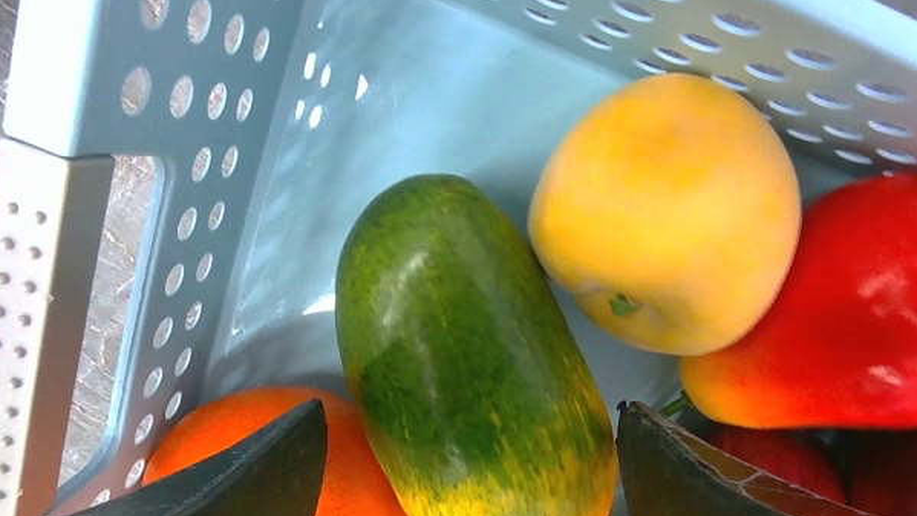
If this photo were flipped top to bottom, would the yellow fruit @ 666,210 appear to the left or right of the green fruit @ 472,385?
right
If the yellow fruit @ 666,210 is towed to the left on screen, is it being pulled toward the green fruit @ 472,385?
yes
